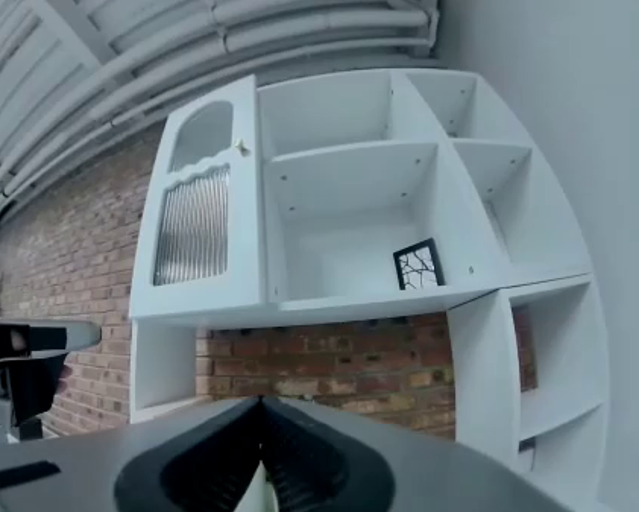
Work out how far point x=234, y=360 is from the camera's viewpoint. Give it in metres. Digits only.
0.590
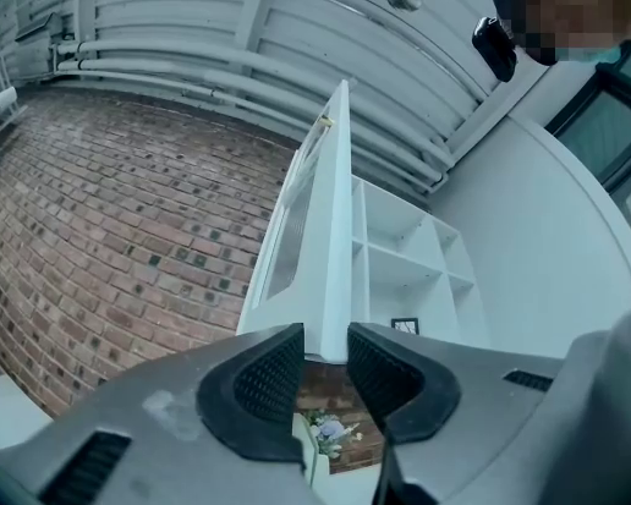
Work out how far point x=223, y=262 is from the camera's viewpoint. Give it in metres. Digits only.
0.647
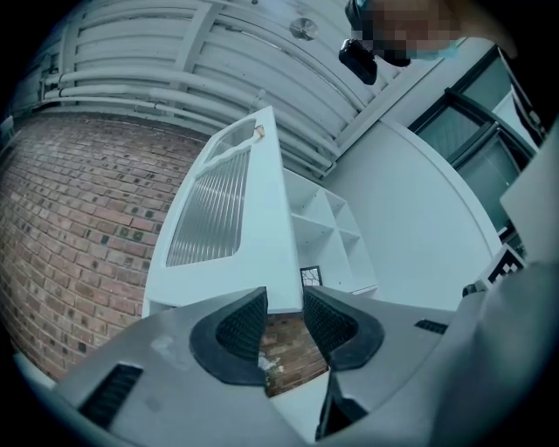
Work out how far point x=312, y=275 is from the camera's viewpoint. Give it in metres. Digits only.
0.660
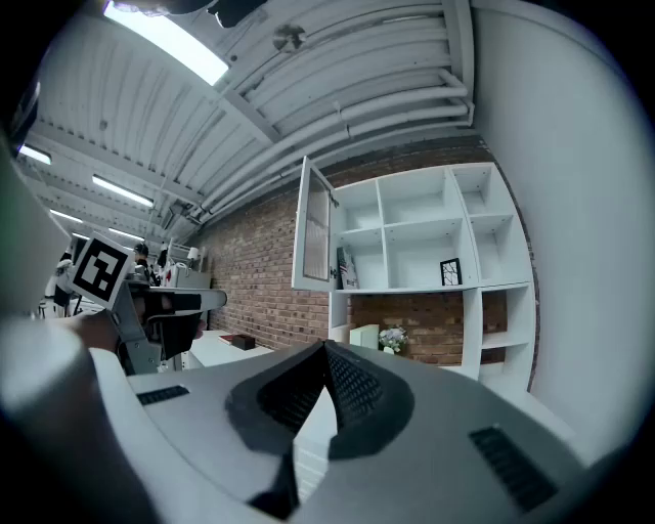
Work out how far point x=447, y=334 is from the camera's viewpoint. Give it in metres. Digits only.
0.708
